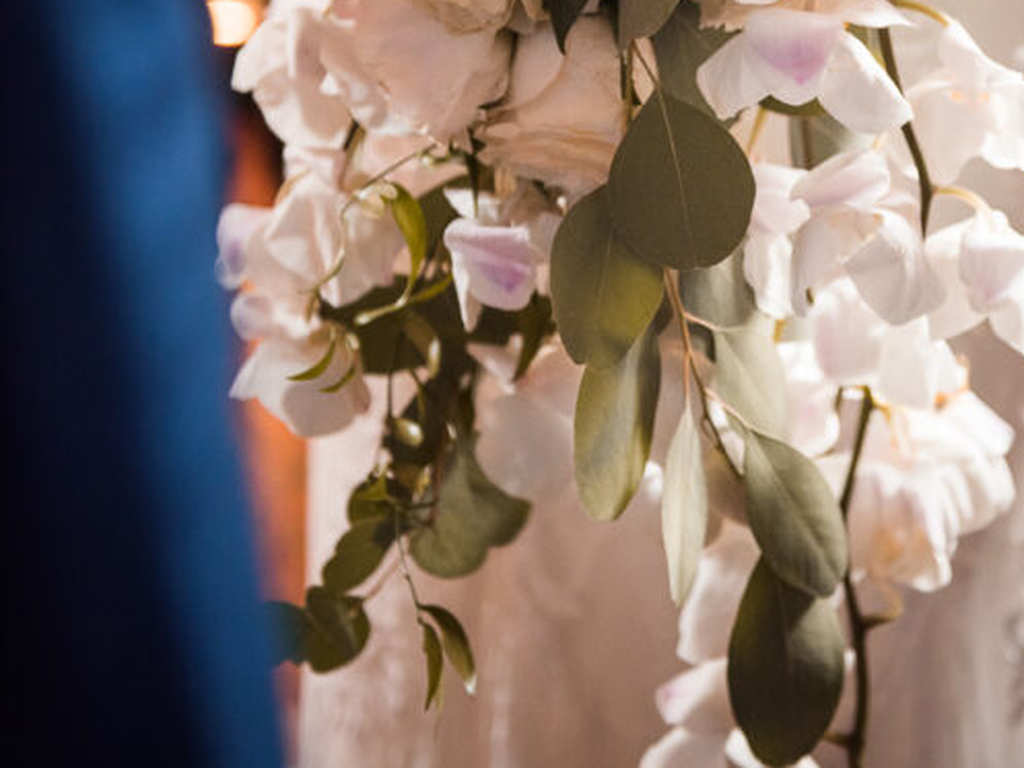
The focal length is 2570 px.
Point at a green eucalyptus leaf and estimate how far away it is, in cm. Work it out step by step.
Pixel: (783, 668)
Endpoints: (761, 559), (786, 766)
Size in the image = √((786 - 761)² + (766 - 559)²) = 209 px
Actual size ≈ 7.2 cm
Distance from the camera = focal length · actual size / size in the image = 2570 · 7.2 / 209 = 88.5 cm
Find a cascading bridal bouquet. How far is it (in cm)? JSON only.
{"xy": [635, 17], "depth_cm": 81.4}
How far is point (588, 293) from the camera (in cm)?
82.6
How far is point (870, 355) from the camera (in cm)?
89.9
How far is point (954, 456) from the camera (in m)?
0.96
